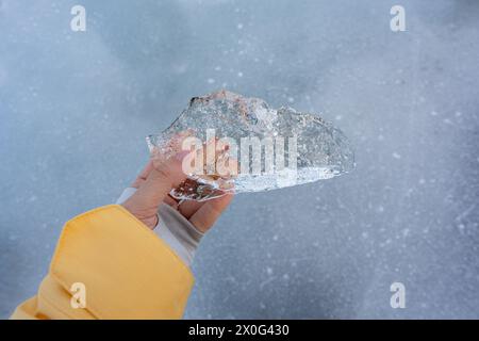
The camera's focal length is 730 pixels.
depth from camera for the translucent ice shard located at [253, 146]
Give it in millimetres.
The camera is 698 millimetres from the translucent ice shard located at [253, 146].

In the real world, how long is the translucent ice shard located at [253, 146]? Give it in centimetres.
It comes to about 20.0 centimetres.

